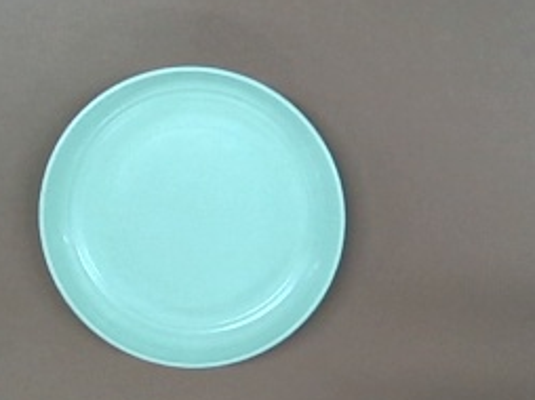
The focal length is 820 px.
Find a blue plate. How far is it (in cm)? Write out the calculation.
Location: (192, 194)
Edges: (41, 217), (344, 217)
Size in the image = 344 - 41 = 303 px
Real size ≈ 19.8 cm
Depth = focal length * real size / size in the image = 820 * 19.8 / 303 = 53.6 cm
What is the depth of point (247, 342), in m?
0.56
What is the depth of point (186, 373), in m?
0.58
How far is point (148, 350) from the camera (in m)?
0.55
